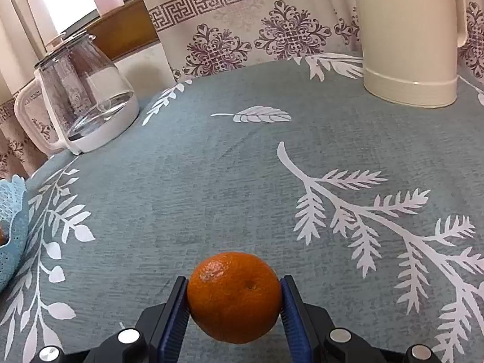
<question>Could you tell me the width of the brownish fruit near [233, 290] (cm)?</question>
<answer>3.7 centimeters.</answer>
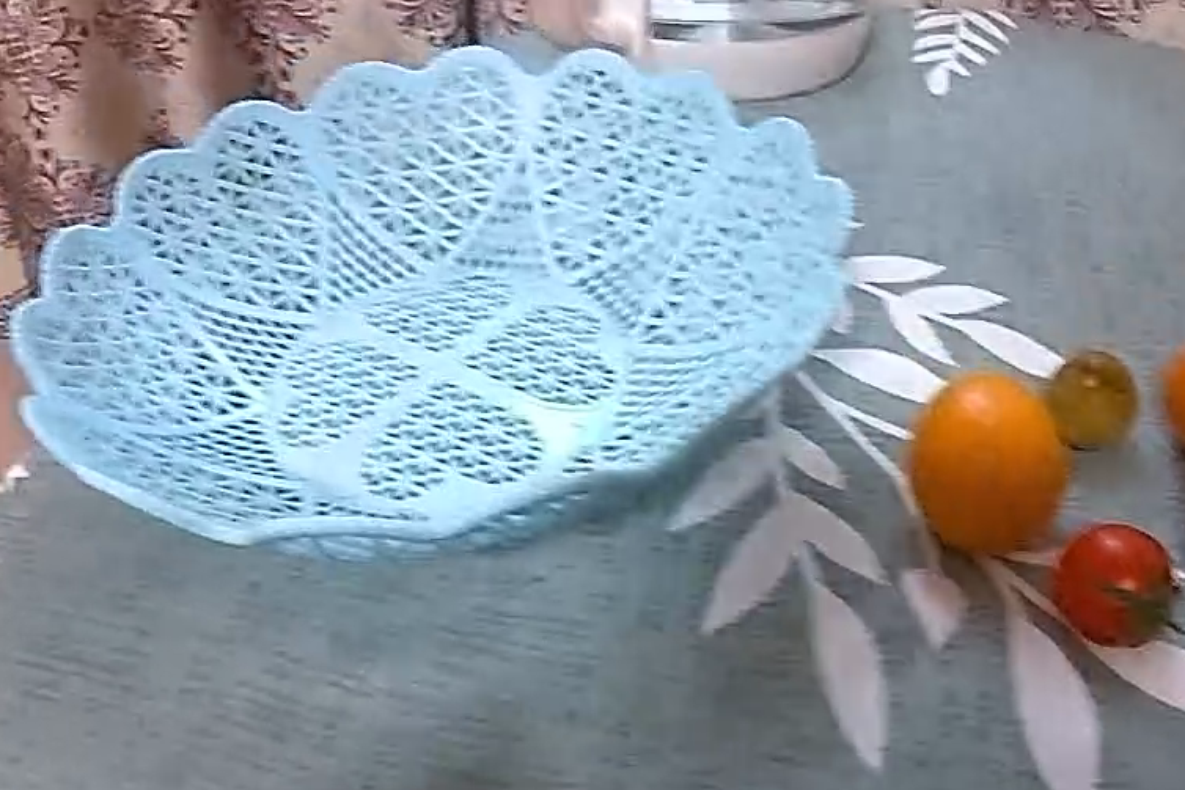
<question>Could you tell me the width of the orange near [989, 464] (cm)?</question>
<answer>3.7 centimeters.</answer>
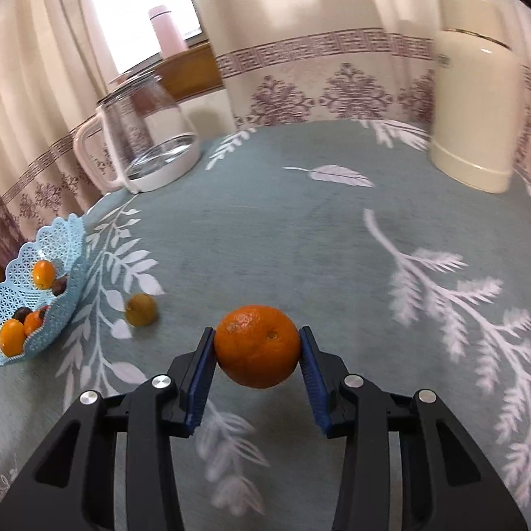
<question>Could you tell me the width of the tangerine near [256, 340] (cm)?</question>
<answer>3.8 centimeters.</answer>
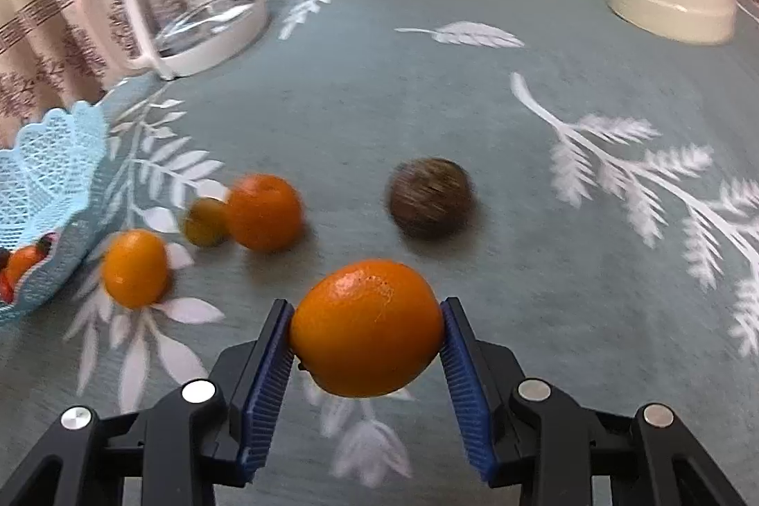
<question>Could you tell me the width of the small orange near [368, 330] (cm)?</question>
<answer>3.9 centimeters.</answer>
